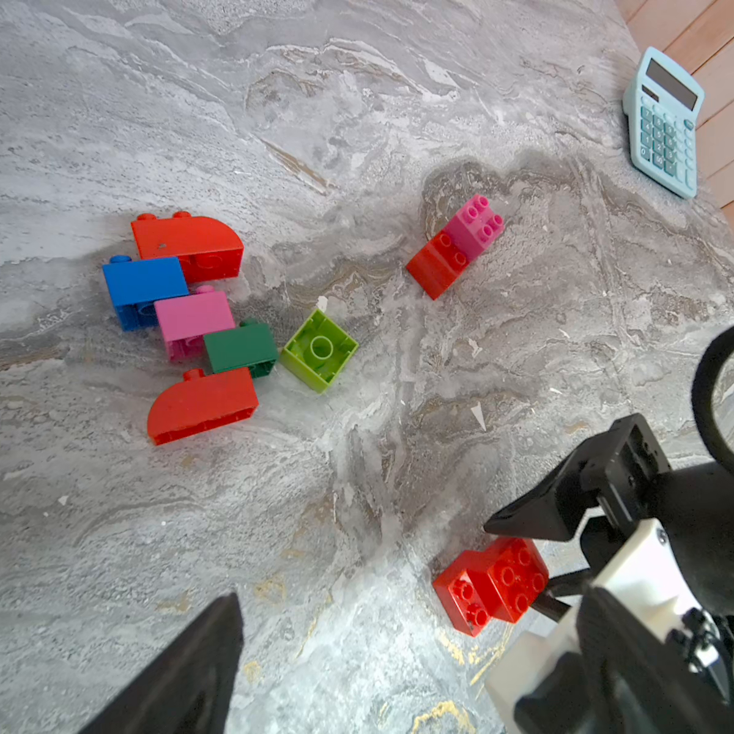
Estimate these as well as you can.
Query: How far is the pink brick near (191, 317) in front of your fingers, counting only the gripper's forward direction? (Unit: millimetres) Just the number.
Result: 125
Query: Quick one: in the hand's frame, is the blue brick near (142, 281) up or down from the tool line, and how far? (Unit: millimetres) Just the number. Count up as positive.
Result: 38
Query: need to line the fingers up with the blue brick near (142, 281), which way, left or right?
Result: left
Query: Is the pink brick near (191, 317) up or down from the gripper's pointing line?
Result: up
